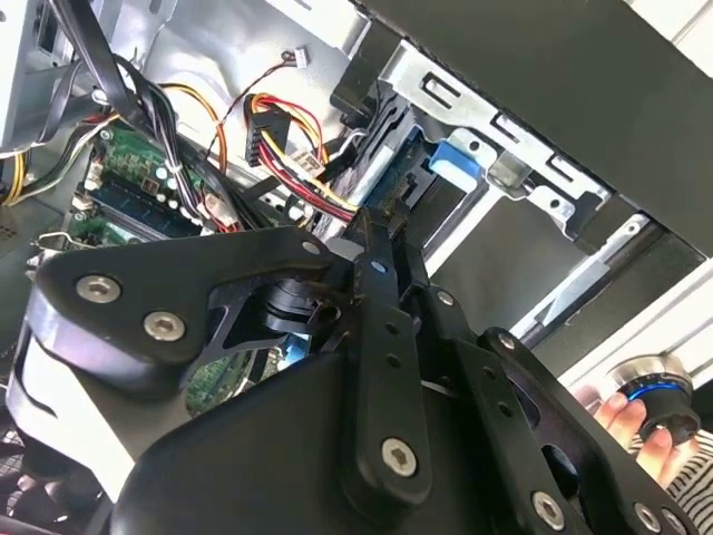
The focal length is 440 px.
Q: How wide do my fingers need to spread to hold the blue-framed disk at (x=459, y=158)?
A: 0.4 inches.
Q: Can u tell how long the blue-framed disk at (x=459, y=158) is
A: 0.7 inches.
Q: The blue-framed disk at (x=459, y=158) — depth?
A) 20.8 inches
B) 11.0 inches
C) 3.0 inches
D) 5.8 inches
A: D
